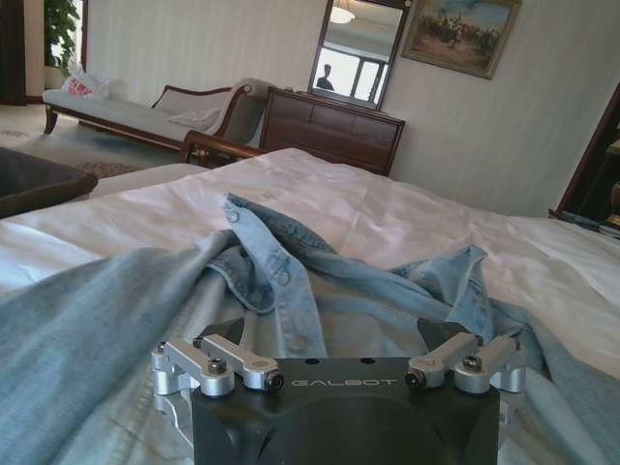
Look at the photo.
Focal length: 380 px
Seen from the camera, the point at x=313, y=247 lies at a depth of 64 cm.
The point at x=464, y=93 is at a depth of 341 cm.
The distance from the camera to the point at x=178, y=117 is 330 cm.
